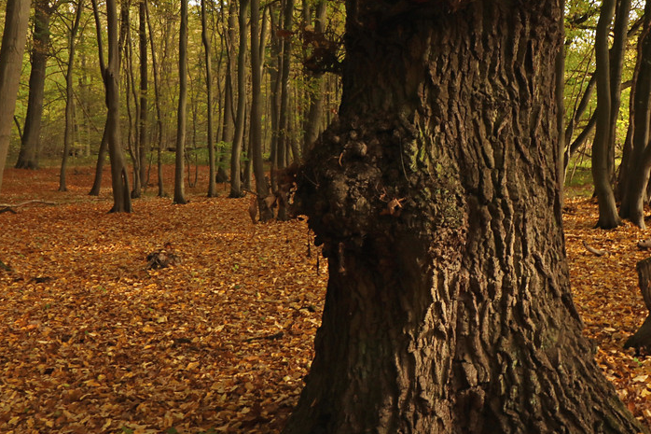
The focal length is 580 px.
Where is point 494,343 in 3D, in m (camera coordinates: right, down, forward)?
(0.78, 0.55, 2.74)

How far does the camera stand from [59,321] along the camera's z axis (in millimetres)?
6261

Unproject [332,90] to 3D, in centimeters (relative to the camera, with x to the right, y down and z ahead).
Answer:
(21, -348, 1513)

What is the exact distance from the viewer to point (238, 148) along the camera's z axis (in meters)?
15.1

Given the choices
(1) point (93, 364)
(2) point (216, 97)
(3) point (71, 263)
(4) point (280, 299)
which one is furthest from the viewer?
(2) point (216, 97)

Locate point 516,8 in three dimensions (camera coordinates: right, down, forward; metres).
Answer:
(0.86, -0.94, 2.45)

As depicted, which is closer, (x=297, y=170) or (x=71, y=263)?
(x=297, y=170)

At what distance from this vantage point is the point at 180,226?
11.8 meters

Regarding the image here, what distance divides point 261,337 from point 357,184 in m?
3.27

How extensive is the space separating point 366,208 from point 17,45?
21.6 feet

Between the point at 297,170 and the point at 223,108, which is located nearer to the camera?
the point at 297,170

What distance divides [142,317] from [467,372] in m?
4.37

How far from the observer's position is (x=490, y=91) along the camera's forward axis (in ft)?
8.25

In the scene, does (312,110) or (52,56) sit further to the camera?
(52,56)

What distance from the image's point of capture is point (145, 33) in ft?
53.4

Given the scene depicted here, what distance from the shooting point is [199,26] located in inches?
1105

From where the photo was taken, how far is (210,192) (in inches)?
662

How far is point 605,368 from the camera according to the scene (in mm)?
4151

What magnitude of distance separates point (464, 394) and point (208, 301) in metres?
4.43

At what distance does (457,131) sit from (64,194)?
16.7 metres

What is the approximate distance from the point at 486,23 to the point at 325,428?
2.07 m

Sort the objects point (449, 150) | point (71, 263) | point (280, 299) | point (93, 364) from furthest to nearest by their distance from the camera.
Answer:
point (71, 263) → point (280, 299) → point (93, 364) → point (449, 150)

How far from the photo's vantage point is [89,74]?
25901mm
